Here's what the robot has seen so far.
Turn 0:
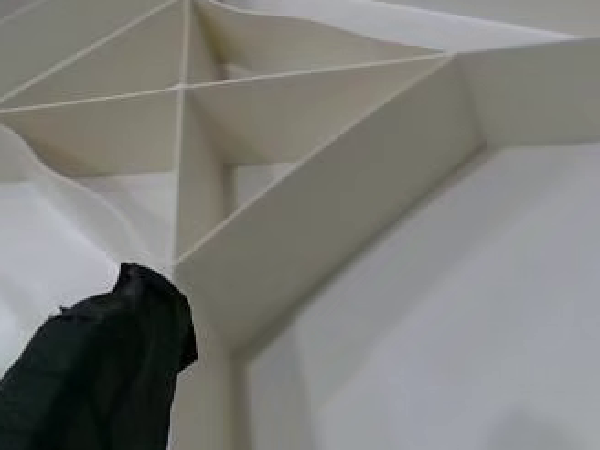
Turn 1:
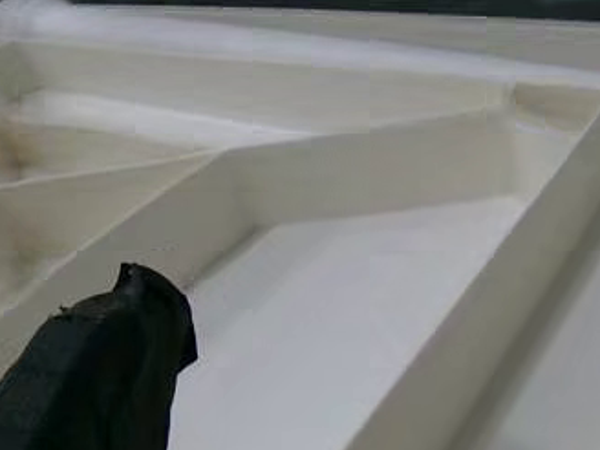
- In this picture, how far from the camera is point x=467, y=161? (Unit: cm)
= 28.6
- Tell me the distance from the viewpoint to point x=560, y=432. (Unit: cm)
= 17.9
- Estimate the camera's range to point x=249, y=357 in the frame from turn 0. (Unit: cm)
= 20.7
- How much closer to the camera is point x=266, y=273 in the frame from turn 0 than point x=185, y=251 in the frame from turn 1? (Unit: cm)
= 7.8
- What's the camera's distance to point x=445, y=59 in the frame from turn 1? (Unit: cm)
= 32.7
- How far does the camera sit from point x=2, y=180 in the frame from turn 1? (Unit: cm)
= 40.0
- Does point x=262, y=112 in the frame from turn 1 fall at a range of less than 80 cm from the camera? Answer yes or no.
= Yes
